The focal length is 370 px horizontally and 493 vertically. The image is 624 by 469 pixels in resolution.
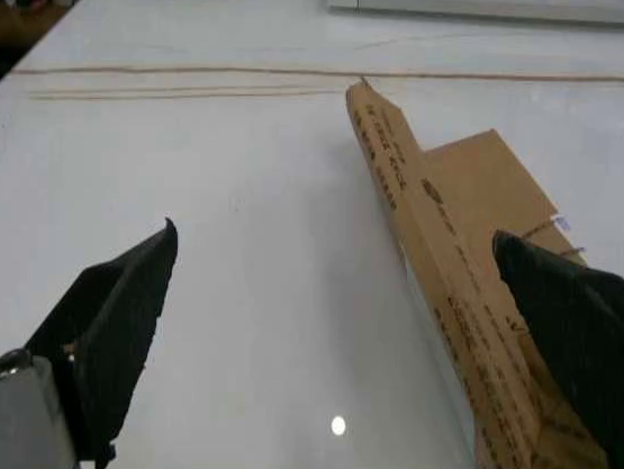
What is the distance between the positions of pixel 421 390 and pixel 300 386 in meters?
0.06

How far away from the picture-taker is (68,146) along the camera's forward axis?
0.30 m

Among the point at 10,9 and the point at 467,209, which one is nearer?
the point at 467,209

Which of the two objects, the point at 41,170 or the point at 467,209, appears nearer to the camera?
the point at 467,209

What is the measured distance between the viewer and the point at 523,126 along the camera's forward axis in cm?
27.2

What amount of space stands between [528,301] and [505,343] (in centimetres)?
3.5

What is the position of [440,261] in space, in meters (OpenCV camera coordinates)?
(0.052, 0.008, 0.149)

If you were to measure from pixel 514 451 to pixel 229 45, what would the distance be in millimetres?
338

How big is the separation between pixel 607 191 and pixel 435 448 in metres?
0.18

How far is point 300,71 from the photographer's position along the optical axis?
324mm

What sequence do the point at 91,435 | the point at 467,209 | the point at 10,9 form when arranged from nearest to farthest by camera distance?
1. the point at 91,435
2. the point at 467,209
3. the point at 10,9

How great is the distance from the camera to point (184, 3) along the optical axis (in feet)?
1.32

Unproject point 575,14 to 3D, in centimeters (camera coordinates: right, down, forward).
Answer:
(22.7, -14.2, 31.8)

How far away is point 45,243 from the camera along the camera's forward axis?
24.8cm

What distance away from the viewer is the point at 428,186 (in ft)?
0.57

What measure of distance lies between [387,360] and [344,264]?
51 millimetres

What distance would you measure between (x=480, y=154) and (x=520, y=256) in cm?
13.8

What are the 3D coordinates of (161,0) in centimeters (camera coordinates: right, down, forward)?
(-17.5, -20.4, 40.9)

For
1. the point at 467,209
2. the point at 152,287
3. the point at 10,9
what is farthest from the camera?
the point at 10,9

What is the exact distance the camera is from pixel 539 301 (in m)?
0.10

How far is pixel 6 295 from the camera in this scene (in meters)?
0.23

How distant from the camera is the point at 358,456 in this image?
17.5 centimetres

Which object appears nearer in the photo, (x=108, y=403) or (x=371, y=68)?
(x=108, y=403)
